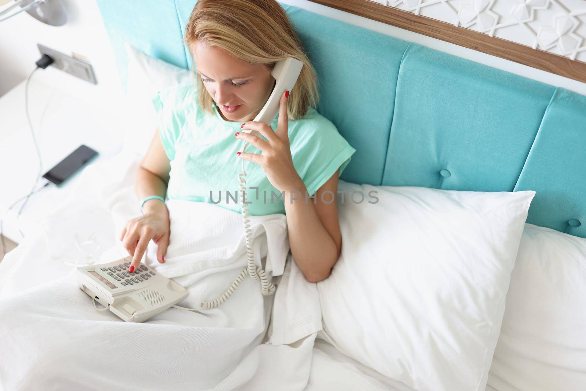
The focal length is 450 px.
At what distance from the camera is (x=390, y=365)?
1031 millimetres

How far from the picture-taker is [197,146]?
1225mm

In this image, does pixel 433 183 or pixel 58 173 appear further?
pixel 58 173

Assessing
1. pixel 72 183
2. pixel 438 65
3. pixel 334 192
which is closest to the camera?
pixel 438 65

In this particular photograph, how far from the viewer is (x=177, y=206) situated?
124cm

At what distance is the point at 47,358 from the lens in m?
0.83

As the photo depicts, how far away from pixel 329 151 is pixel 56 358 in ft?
2.41

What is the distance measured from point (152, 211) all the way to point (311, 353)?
577mm

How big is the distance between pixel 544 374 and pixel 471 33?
29.9 inches

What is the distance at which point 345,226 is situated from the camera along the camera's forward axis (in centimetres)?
117

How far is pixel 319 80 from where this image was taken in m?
1.13

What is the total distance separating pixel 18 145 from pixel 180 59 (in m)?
0.78

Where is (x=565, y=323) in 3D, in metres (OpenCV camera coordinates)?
(0.58, 0.27, 0.95)

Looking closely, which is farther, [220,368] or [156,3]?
[156,3]

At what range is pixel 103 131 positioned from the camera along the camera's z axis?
1.76m

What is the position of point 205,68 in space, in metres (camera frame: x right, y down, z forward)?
(-0.20, -0.29, 1.00)

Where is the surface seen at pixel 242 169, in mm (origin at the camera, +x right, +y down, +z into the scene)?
(-127, -64, 1116)

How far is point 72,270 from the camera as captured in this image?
1103mm

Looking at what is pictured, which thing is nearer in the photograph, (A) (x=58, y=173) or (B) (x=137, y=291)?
(B) (x=137, y=291)

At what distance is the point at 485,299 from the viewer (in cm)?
95

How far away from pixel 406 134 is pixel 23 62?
5.65 ft

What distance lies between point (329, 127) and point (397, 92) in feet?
0.62

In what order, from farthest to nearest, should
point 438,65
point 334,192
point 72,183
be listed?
1. point 72,183
2. point 334,192
3. point 438,65
